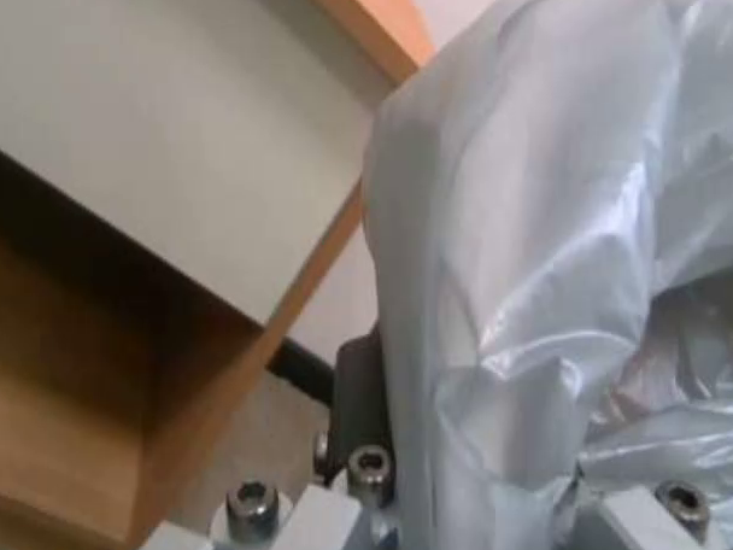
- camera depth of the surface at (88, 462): 50.8 centimetres.
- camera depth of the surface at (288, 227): 33.7 centimetres.
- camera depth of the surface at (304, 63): 29.0 centimetres.
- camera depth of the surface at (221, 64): 28.9 centimetres.
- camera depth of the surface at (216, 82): 29.3 centimetres.
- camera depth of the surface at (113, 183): 31.3 centimetres.
